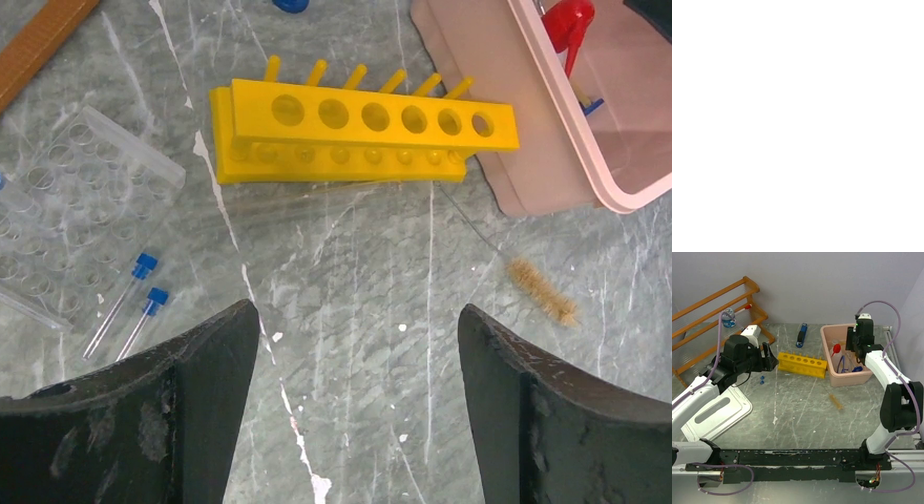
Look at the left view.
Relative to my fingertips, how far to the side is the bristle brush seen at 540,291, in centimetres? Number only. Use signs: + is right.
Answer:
18.0
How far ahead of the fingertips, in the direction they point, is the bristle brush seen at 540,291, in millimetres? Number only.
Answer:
194
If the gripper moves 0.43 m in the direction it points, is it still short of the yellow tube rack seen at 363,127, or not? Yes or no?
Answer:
no
